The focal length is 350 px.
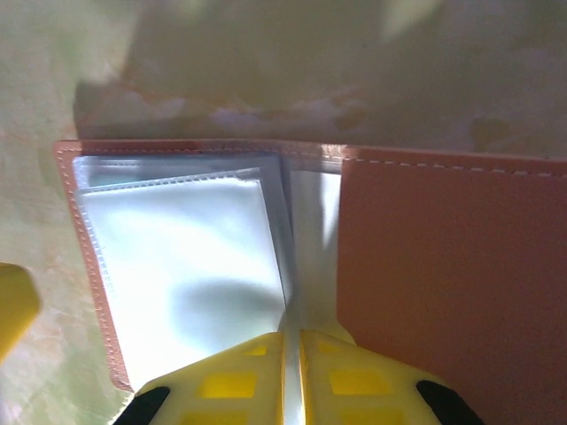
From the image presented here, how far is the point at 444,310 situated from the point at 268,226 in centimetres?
4.5

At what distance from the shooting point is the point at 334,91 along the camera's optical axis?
79mm

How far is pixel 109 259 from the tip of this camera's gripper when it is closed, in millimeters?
62

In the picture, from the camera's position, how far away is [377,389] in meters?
0.068

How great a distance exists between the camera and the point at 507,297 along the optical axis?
7.3 cm

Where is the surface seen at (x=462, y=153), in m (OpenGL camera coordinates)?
(0.037, 0.012, -0.072)

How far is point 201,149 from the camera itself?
98 mm

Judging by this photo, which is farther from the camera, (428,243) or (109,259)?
(109,259)

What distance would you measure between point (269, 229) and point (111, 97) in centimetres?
6.8

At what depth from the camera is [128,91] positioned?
102 millimetres

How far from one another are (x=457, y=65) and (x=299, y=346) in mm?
72

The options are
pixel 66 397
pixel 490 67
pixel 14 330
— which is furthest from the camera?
pixel 66 397

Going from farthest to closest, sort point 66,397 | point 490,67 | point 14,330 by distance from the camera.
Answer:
point 66,397, point 14,330, point 490,67

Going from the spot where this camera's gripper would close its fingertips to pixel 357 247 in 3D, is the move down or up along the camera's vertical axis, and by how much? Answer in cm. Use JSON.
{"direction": "up", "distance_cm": 2.8}

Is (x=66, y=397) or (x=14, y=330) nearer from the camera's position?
(x=14, y=330)

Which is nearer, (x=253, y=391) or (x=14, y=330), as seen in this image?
(x=253, y=391)

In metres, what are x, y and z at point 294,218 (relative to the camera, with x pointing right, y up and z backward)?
(0.002, -0.001, -0.088)

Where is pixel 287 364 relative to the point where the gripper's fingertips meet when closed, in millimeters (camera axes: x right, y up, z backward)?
(-1, -5, -1)

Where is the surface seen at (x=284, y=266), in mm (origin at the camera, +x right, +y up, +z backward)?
(0, -13, -88)

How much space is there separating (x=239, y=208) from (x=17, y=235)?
13.1cm

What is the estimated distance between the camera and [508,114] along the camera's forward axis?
0.067 m

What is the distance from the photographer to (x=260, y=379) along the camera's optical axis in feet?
0.220

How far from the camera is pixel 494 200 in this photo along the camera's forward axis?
2.77 inches

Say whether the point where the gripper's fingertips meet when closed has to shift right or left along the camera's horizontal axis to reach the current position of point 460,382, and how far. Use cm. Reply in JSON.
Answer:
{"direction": "right", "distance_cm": 4.0}

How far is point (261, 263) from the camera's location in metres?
0.087

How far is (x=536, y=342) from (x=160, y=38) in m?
0.117

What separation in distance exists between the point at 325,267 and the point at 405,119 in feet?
0.131
